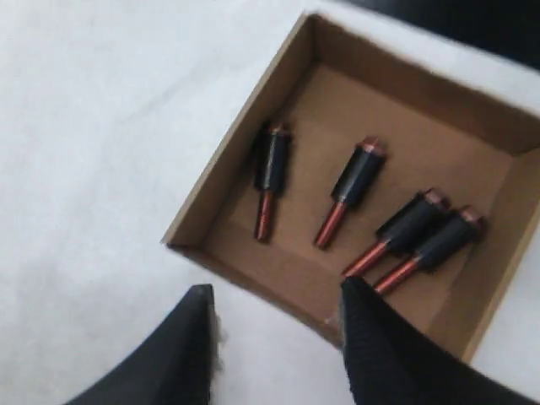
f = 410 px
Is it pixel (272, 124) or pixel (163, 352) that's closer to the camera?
pixel (163, 352)

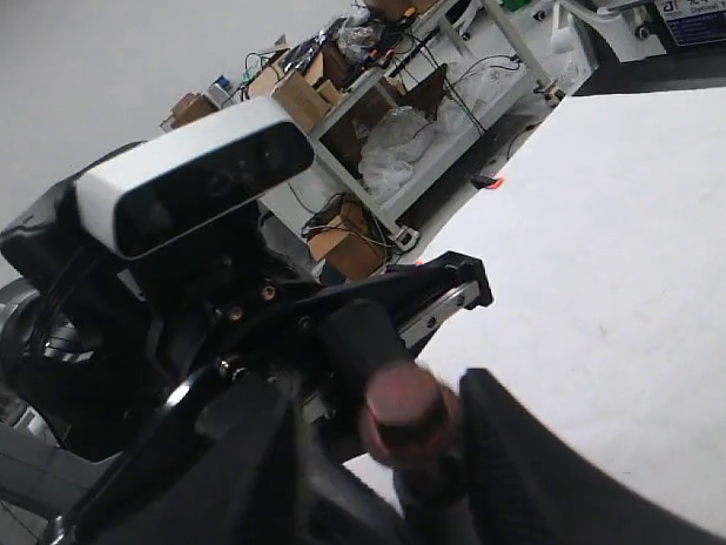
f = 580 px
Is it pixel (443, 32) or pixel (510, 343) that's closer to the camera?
pixel (510, 343)

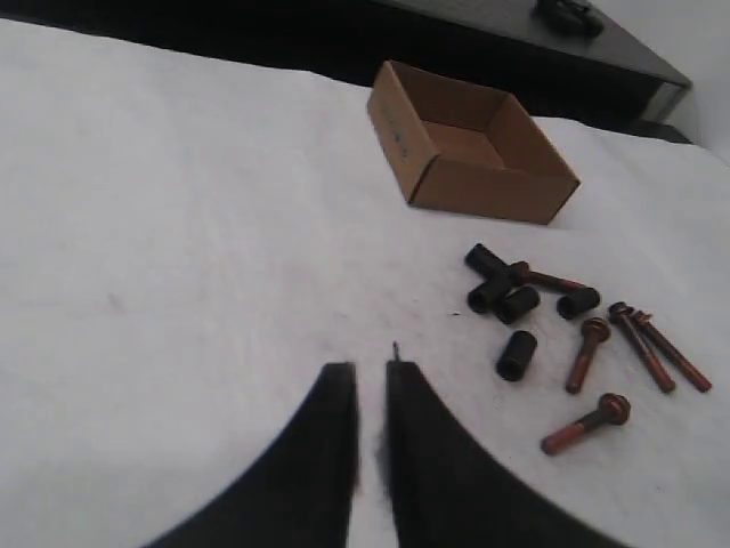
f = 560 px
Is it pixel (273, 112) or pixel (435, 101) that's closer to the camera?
pixel (273, 112)

